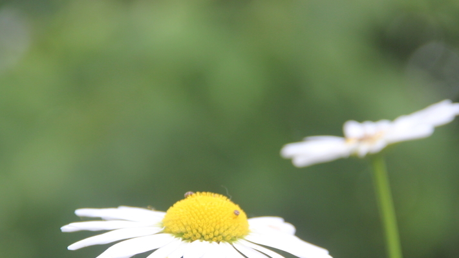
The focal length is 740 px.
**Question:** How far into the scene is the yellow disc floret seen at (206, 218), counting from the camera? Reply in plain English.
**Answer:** The distance between the lens and the yellow disc floret seen at (206, 218) is 6.6 in.

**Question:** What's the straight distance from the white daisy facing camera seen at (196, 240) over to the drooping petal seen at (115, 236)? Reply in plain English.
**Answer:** The actual distance between the white daisy facing camera seen at (196, 240) and the drooping petal seen at (115, 236) is close to 0.7 in.

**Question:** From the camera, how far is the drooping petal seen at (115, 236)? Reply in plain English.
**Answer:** Along the camera's viewing axis, the drooping petal seen at (115, 236) is 6.4 in out.

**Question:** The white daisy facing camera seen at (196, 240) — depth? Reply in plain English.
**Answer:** The range from the camera to the white daisy facing camera seen at (196, 240) is 6.5 in.

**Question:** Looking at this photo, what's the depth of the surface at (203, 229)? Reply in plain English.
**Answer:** The picture puts the surface at (203, 229) at a depth of 6.5 in.

